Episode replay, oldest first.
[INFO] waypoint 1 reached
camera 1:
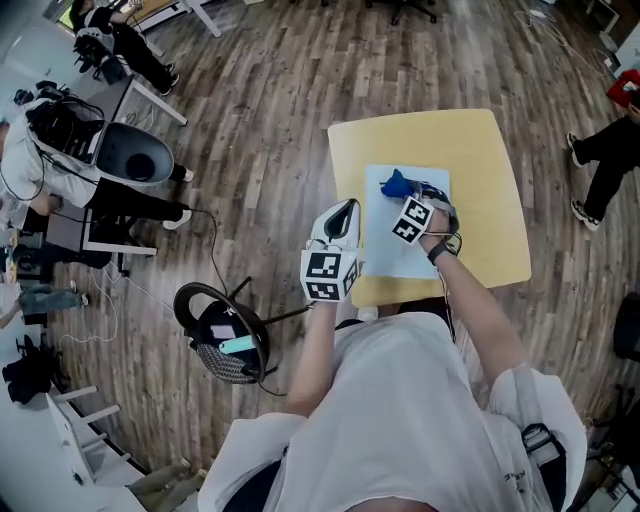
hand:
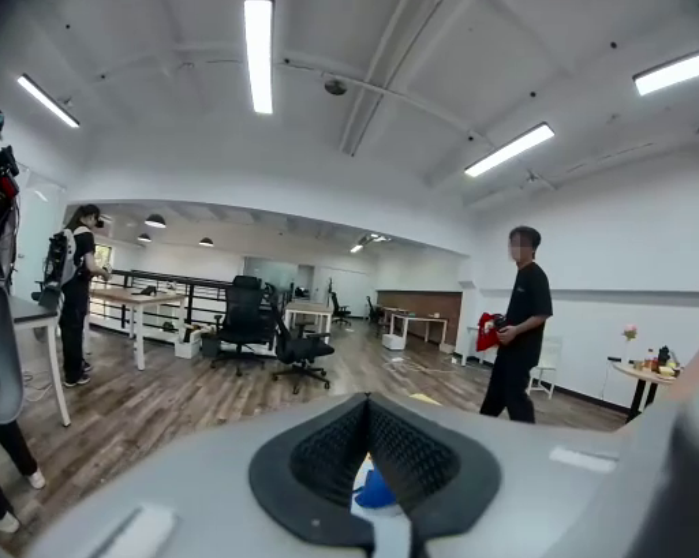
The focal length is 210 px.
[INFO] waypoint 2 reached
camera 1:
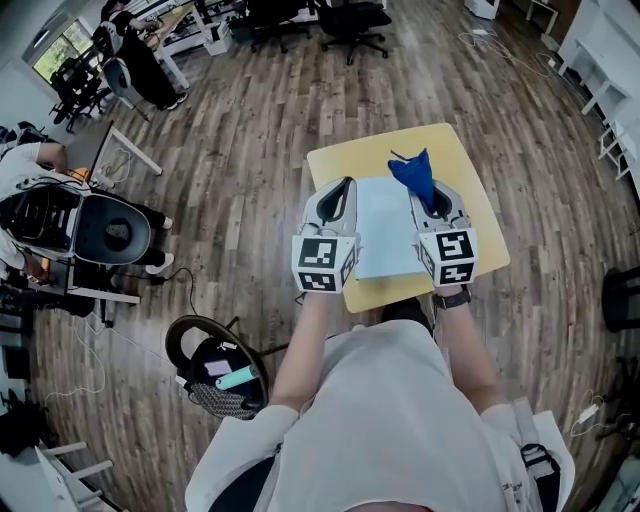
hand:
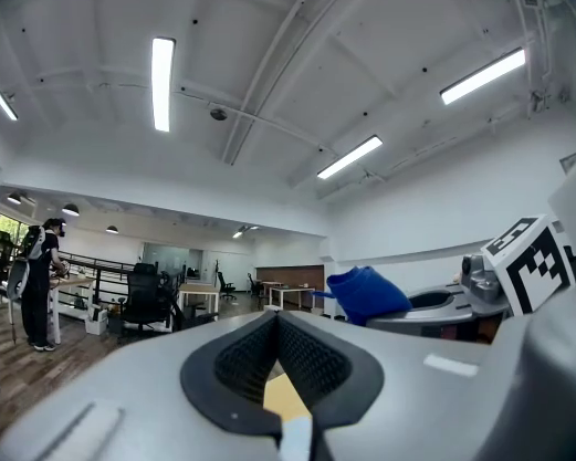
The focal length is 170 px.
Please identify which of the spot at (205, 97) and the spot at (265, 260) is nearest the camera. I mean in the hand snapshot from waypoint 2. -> spot at (205, 97)
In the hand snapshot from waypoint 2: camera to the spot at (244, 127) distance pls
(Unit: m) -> 2.64
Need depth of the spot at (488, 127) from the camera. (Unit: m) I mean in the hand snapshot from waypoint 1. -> 2.15
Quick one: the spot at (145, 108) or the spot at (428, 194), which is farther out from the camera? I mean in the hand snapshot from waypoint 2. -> spot at (428, 194)
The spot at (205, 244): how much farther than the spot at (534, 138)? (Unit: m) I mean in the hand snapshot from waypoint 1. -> 3.79
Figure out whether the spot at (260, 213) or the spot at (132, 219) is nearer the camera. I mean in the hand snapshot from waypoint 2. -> spot at (260, 213)
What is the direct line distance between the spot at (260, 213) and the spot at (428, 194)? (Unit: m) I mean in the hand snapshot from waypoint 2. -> 3.48
